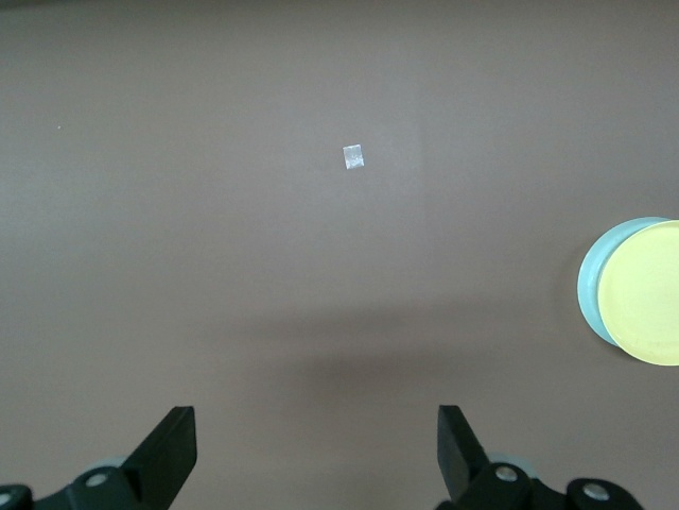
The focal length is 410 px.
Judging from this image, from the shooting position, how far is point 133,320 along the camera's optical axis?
60.5 centimetres

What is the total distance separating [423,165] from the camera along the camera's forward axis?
54.8 centimetres

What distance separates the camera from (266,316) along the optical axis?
0.589 metres

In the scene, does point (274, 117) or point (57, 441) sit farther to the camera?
point (57, 441)

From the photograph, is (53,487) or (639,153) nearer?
(639,153)

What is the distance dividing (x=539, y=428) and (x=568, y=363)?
10.2 cm

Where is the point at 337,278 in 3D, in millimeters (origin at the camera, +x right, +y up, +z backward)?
(-7, -27, -576)

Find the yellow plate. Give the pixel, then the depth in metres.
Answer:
(648, 309), 0.496 metres

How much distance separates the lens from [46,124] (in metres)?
0.576

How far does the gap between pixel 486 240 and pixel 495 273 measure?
4.7 cm

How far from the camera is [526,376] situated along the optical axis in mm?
573

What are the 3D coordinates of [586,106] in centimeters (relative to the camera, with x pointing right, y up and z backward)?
(31.4, 19.7, -52.5)

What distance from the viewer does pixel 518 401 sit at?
22.74 inches

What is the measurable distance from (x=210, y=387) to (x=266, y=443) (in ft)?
0.391

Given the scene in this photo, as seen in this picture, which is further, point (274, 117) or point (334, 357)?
point (334, 357)

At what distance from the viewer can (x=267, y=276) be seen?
582 millimetres

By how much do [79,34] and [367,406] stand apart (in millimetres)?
654

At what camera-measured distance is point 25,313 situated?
0.616 m
